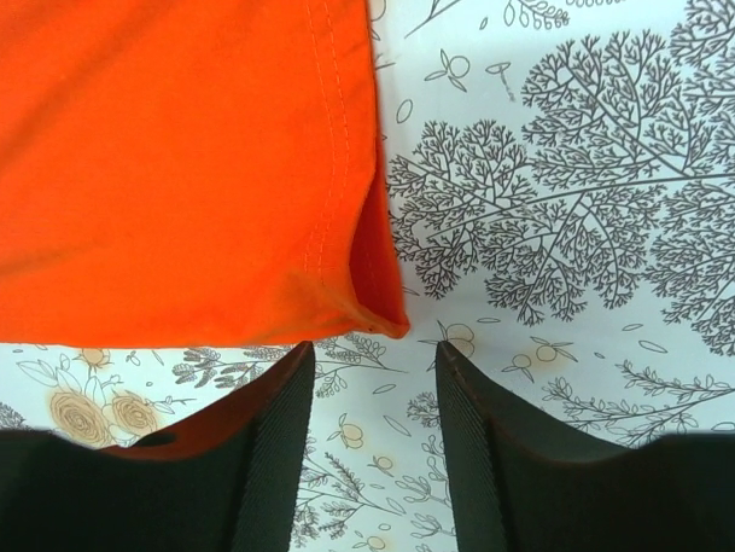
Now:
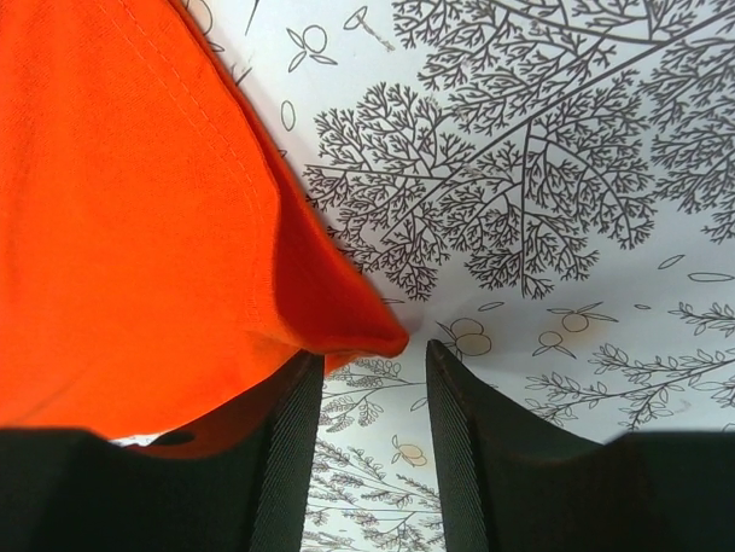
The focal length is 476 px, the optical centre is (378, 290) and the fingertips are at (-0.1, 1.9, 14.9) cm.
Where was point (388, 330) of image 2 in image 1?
[398, 315]
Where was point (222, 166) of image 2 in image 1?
[326, 126]
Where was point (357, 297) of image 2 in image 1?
[389, 279]
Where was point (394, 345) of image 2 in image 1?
[394, 329]
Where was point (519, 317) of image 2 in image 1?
[506, 336]
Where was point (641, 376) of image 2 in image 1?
[575, 410]
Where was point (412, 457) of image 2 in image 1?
[350, 438]
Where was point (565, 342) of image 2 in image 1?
[531, 367]
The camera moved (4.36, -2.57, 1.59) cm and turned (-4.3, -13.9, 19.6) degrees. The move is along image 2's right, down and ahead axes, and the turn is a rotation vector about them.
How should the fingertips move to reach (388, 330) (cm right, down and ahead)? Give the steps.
In image 1: (398, 315)
Lens distortion: small
Without the rotation = (398, 315) rotated by (4.3, 13.9, -19.6) degrees = (516, 251)
Shift in x = 516 − 388 = 128 px
Pixels from centre = 516 − 378 = 138 px
Depth = (focal length × move right − pixels from centre × move ahead) / shift = (476 × 4.36 − 138 × 1.59) / 128 = (2075.36 − 219.42) / 128 = 1855.94 / 128 = 14.5 cm
Right of the camera = (x − centre x) × depth / focal length = (388 − 378) × 14.5 / 476 = 0.3 cm
Down from the camera = (y − centre y) × depth / focal length = (330 − 290) × 14.5 / 476 = 1.2 cm
From the fingertips = (right, down, depth) − fingertips = (0.3, 1.2, 14.5) − (-0.1, 1.9, 14.9) = (0.4, -0.7, -0.4) cm
Between the fingers? yes
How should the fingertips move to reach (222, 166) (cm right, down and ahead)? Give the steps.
In image 1: (326, 126)
Lens distortion: small
Without the rotation = (326, 126) rotated by (4.3, 13.9, -19.6) degrees = (381, 96)
Shift in x = 381 − 222 = 159 px
Pixels from centre = 381 − 378 = 3 px
Depth = (focal length × move right − pixels from centre × move ahead) / shift = (476 × 4.36 − 3 × 1.59) / 159 = (2075.36 − 4.77) / 159 = 2070.59 / 159 = 13.0 cm
Right of the camera = (x − centre x) × depth / focal length = (222 − 378) × 13.0 / 476 = -4.3 cm
Down from the camera = (y − centre y) × depth / focal length = (166 − 290) × 13.0 / 476 = -3.4 cm
From the fingertips = (right, down, depth) − fingertips = (-4.3, -3.4, 13.0) − (-0.1, 1.9, 14.9) = (-4.2, -5.3, -1.9) cm
Between the fingers? no
